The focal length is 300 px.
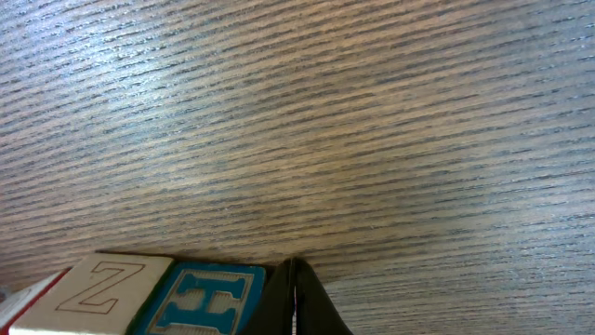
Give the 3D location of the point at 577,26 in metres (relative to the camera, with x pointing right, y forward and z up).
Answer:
(0.058, 0.062, 0.029)

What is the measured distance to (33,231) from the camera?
9.9 centimetres

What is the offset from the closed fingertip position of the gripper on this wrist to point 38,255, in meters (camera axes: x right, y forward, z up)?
(-0.088, 0.008, 0.004)

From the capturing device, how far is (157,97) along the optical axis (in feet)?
0.25

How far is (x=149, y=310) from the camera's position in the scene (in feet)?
0.27

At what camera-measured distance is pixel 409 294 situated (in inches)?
3.72

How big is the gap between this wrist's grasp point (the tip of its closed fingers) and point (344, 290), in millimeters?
17

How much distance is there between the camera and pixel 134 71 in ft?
0.24

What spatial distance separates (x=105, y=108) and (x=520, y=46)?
10.0 centimetres

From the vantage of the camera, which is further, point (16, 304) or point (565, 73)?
point (16, 304)

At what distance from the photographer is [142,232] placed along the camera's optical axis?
0.309ft

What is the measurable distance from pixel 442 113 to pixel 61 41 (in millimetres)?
94

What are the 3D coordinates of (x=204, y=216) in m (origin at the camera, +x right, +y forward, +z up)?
(-0.027, 0.090, -0.015)

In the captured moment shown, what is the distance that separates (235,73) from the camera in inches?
2.84

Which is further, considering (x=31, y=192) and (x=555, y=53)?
(x=31, y=192)

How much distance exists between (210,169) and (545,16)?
84mm

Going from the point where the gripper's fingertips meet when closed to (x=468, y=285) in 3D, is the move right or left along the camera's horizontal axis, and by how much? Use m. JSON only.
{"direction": "right", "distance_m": 0.053}

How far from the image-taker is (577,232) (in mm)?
80

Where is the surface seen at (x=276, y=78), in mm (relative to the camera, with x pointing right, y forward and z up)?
(-4, 72, 21)

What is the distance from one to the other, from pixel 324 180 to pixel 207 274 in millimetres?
47

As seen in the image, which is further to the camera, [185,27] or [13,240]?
[13,240]

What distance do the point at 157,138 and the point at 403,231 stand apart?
0.239 feet

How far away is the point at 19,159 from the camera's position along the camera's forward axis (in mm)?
88

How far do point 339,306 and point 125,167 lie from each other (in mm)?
80
